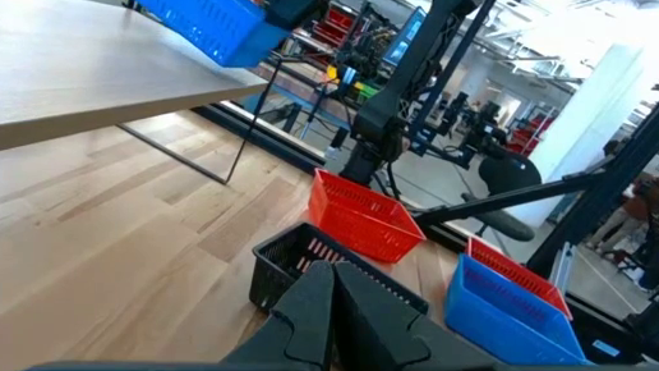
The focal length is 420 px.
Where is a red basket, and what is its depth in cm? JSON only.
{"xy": [363, 218], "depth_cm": 54.3}
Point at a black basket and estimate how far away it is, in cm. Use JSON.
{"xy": [286, 255], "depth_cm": 42.5}
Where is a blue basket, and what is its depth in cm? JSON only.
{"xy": [198, 5], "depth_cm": 40.6}
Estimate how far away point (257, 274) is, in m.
0.352
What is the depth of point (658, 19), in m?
3.091
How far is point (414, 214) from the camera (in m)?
0.756
